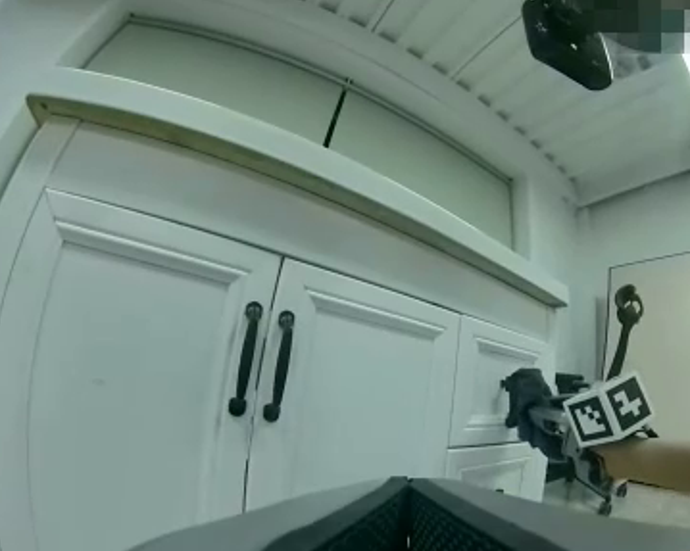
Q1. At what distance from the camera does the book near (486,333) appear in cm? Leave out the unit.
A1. Book not visible

Q2. Depth estimate for point (233,100), please. Report lengths in cm. Leave out the unit.
A2. 165.9

Q3. I'm checking: point (531,164) further than 470 centimetres from the camera?
A3. No

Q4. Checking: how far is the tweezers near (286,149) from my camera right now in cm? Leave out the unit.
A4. Not in frame

Q5. Give a pixel on any doors, and its distance along the optical axis in cm.
A5. (166,409), 25.4 centimetres

